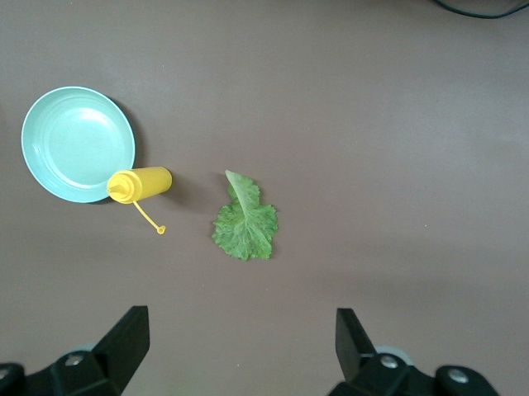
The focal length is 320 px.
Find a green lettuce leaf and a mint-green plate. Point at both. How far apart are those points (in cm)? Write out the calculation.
Green lettuce leaf: at (245, 225), depth ≈ 56.8 cm
Mint-green plate: at (77, 144), depth ≈ 56.7 cm
Offset in the image plane ≈ 33.3 cm
Depth offset = 56.8 - 56.7 = 0.1 cm
Distance = sqrt(offset in the image plane^2 + depth offset^2) = sqrt(33.3^2 + 0.1^2) = 33.3 cm
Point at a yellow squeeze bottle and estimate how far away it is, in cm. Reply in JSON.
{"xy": [141, 184], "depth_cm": 44.8}
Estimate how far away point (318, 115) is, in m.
0.554
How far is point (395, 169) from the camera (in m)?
0.564
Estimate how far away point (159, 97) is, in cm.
55.6
